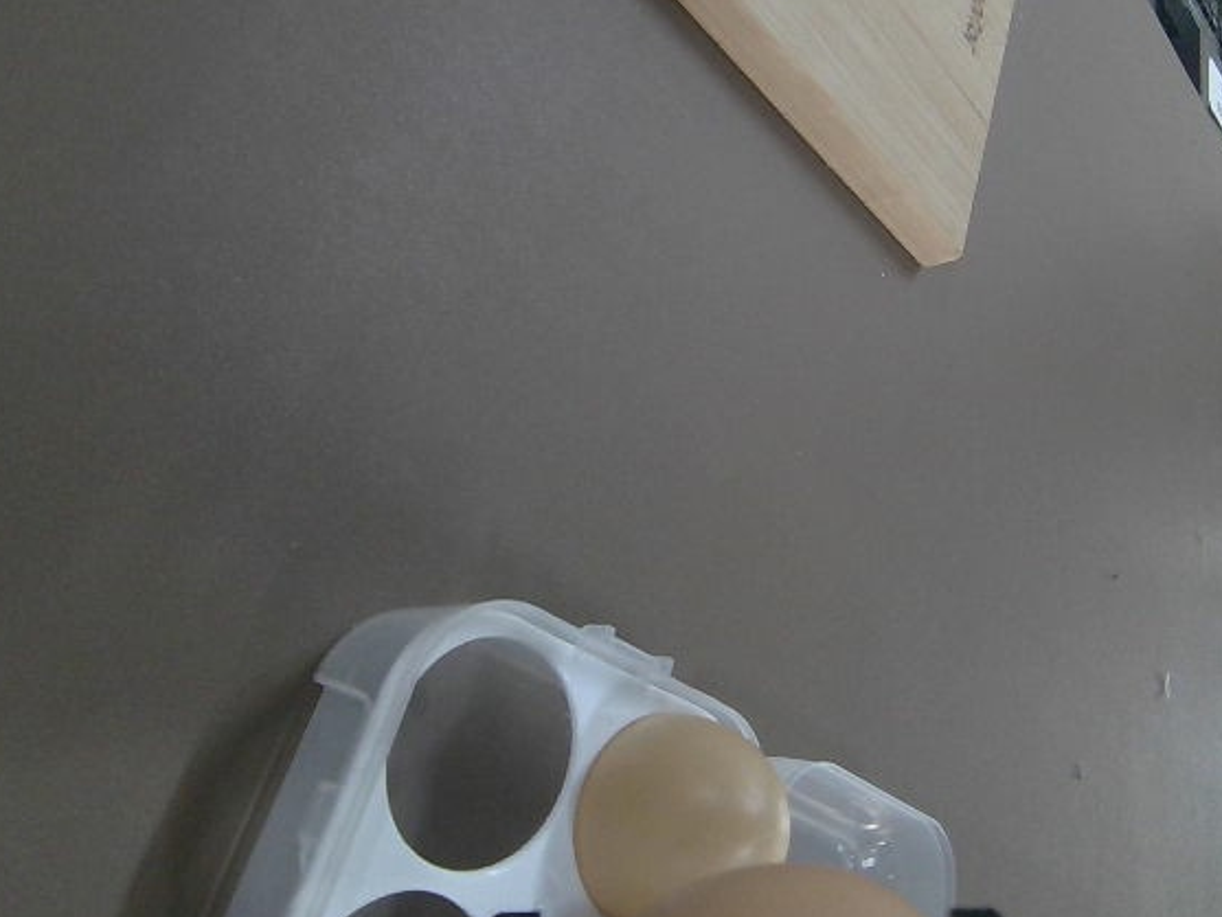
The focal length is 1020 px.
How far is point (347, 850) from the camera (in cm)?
16.8
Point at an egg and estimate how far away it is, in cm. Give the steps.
Pixel: (683, 804)
Edge pixels: (576, 840), (771, 767)
Span in pixels = √((771 − 576)² + (840 − 767)²) = 208 px
True span ≈ 4.1 cm
Depth = focal length × true span ÷ span in pixels = 1020 × 4.1 ÷ 208 = 20.1 cm
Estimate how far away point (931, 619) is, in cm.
35.9
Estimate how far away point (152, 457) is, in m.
0.185
